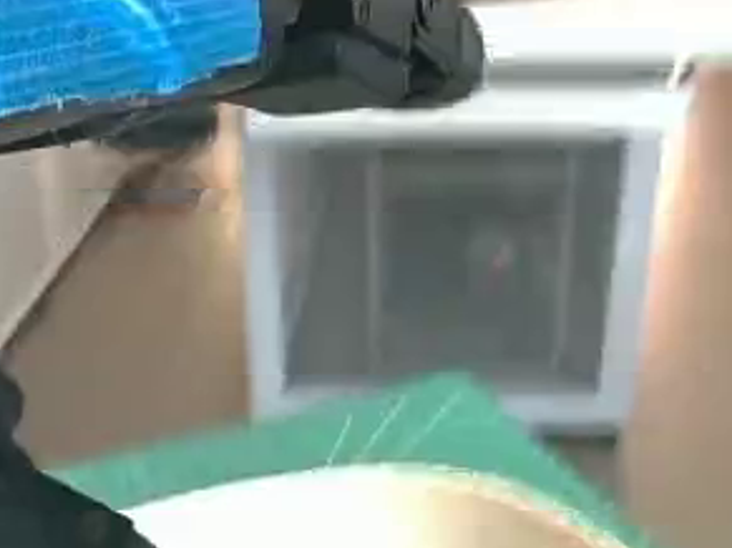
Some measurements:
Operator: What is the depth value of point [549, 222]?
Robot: 1.60 meters
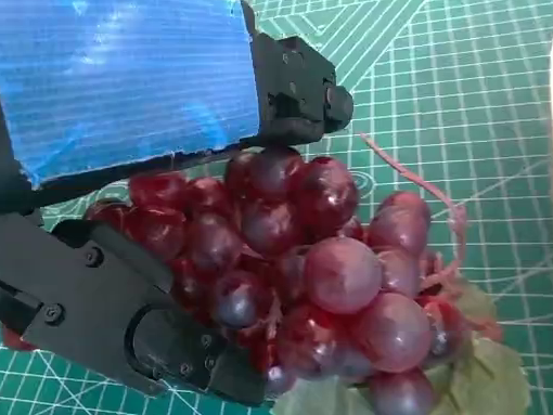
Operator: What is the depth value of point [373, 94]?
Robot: 0.21 meters
